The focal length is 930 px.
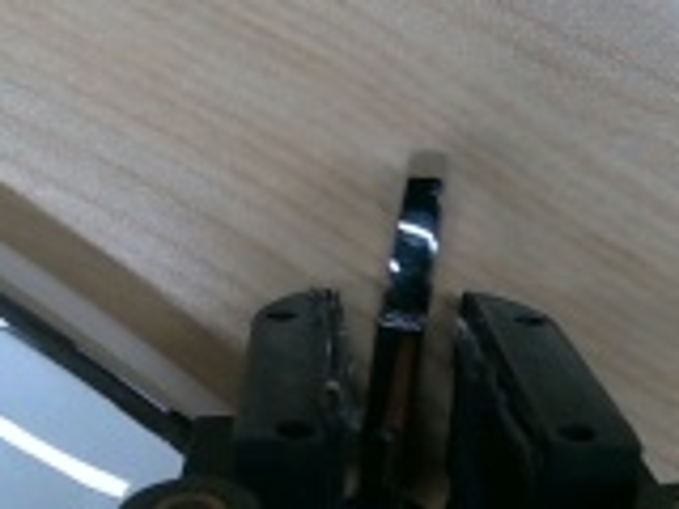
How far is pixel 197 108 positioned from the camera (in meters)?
0.104

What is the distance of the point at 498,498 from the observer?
0.262ft

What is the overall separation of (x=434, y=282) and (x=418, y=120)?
0.018m

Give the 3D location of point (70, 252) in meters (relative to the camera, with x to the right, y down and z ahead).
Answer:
(-0.031, 0.000, 0.107)

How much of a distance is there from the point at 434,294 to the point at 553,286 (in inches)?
0.59

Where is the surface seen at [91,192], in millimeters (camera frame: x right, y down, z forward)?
(-28, -7, 106)

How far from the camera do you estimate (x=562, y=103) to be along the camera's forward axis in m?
0.105

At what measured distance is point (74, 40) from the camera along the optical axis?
103mm

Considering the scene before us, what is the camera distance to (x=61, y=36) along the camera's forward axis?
0.103 meters

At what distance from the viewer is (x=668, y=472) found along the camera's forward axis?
11.1 cm

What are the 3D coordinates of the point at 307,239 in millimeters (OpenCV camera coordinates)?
(-4, -2, 107)

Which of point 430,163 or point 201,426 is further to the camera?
point 430,163

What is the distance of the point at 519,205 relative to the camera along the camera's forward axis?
0.349 feet

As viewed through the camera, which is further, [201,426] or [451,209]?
[451,209]

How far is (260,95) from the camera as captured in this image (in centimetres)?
10.4

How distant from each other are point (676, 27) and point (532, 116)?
0.018 meters

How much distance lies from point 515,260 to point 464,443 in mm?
27

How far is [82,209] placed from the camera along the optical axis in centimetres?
10.6

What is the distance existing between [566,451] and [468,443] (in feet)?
0.058
